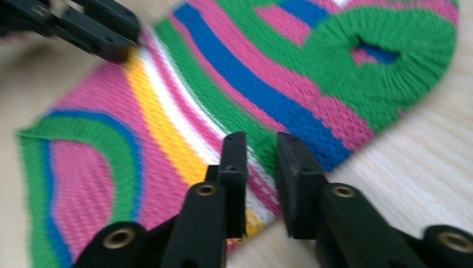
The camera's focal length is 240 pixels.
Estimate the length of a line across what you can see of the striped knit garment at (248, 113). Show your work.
Actual size ≈ 25.0 cm
Edges: (23, 151), (435, 82)
Apparent size = √((435 − 23)² + (151 − 82)²) = 418 px
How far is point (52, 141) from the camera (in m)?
0.169
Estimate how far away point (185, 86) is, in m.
0.147
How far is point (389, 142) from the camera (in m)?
0.106
